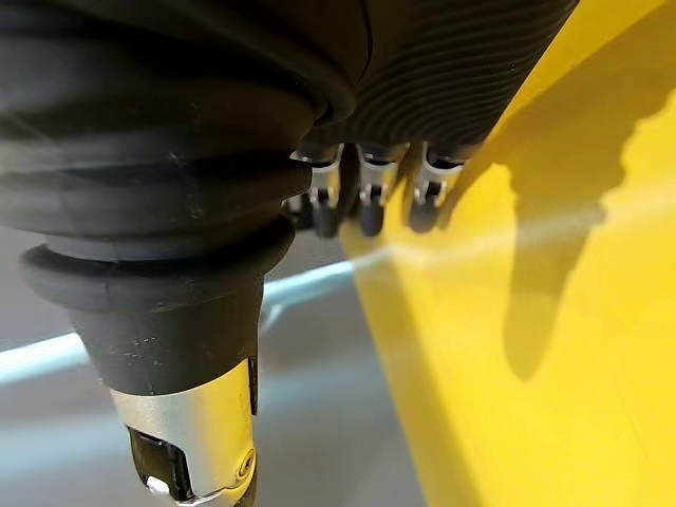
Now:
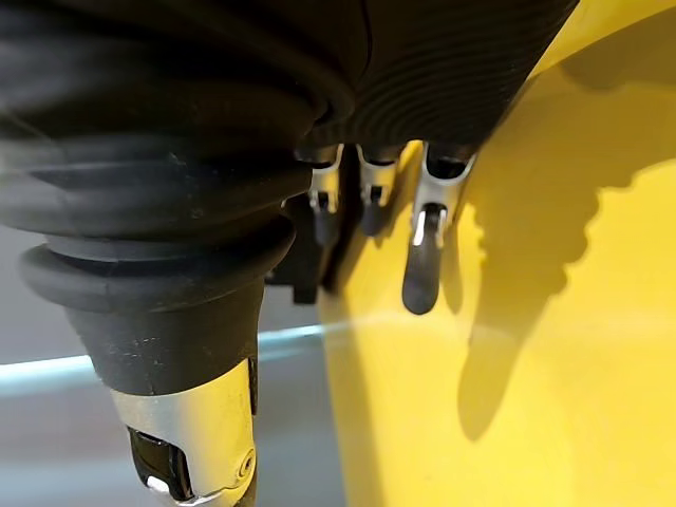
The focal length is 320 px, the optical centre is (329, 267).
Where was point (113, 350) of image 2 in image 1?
on the gripper
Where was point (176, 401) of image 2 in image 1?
on the gripper
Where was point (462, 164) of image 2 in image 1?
on the gripper
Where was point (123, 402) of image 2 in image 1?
on the gripper
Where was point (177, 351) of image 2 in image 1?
on the gripper
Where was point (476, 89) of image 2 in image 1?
on the gripper
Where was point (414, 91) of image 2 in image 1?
on the gripper
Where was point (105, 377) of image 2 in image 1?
on the gripper
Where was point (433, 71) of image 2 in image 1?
on the gripper
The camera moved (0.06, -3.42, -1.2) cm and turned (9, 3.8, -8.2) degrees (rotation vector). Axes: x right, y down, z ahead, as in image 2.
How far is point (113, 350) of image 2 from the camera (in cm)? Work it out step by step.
Same point in image 1: it moves with the camera, so can't triangulate
Depth by eye ≈ 6.2 cm
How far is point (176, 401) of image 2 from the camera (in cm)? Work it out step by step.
Same point in image 1: it moves with the camera, so can't triangulate
Depth by eye ≈ 6.8 cm
